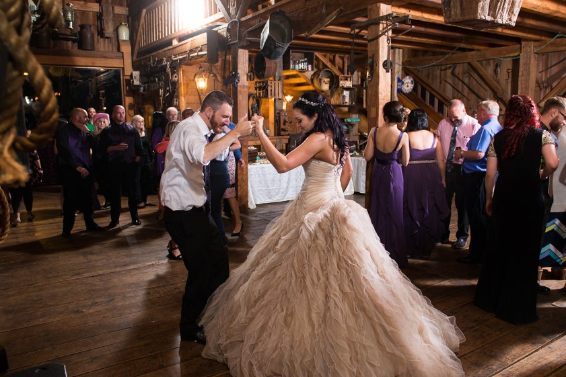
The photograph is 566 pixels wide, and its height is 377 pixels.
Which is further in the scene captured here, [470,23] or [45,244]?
[45,244]

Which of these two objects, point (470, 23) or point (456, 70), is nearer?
point (470, 23)

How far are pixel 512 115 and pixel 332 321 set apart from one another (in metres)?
2.02

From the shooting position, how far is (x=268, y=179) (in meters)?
7.45

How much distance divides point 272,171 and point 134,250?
3.15m

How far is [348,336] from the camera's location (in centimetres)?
218

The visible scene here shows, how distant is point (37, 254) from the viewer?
4760 mm

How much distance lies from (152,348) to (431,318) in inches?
70.0

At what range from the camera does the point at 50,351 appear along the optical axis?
269 centimetres

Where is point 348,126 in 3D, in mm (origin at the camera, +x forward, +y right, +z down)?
(10404, 1613, -1512)

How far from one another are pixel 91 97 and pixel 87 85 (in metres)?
0.32

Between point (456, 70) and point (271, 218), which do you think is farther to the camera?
point (456, 70)

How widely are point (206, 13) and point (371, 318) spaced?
7.21 metres

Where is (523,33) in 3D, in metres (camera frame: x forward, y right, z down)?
(7.65, 4.30, -2.78)

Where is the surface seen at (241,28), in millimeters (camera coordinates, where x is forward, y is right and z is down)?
(6591, -645, -2478)

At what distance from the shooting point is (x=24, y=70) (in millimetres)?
720

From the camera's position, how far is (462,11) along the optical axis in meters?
3.54

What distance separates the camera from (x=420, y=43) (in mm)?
8876

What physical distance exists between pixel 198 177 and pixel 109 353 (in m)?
1.25

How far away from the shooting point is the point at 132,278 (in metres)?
4.01

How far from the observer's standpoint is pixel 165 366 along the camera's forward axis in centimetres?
252

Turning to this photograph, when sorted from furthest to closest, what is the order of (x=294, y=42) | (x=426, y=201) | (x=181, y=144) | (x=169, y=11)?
(x=169, y=11) > (x=294, y=42) > (x=426, y=201) > (x=181, y=144)

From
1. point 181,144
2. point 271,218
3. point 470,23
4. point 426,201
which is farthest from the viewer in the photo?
point 271,218
